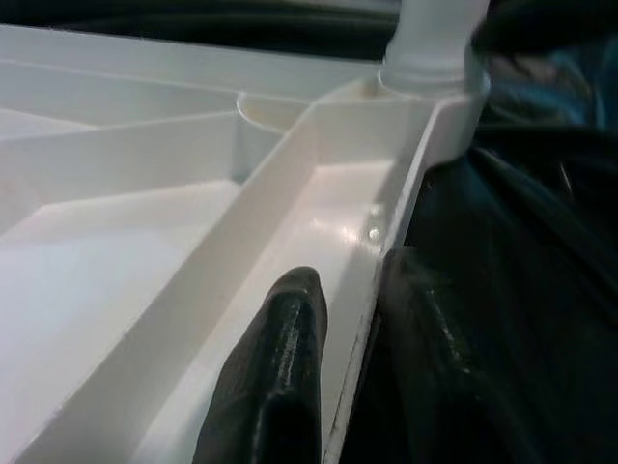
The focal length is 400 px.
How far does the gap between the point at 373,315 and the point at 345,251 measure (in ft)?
0.191

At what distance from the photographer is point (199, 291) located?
120 millimetres

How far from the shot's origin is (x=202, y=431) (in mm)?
61

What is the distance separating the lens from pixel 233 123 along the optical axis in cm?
18.0

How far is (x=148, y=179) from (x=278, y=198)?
0.238 feet

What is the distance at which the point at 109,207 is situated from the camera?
0.186 m

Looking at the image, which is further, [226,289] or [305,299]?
[226,289]

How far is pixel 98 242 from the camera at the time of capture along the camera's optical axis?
0.557 ft

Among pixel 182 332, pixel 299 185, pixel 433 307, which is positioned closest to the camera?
pixel 433 307

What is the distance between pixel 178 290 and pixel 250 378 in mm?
59

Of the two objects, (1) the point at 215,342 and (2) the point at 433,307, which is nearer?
(2) the point at 433,307

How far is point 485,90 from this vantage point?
0.190 meters

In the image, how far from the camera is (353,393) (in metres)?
0.085

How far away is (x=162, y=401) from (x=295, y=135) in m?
0.115

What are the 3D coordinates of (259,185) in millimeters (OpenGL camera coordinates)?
(-21, 18, -154)

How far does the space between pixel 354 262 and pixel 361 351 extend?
0.205 ft

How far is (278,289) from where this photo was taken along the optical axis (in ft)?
0.267

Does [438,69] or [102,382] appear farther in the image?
[438,69]

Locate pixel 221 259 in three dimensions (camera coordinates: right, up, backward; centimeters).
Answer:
(-3.0, -0.9, -13.0)

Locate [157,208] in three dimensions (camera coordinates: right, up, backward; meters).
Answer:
(-0.073, 0.011, -0.183)

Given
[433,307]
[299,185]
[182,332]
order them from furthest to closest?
[299,185] > [182,332] > [433,307]

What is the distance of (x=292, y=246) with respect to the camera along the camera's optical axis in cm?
15.2
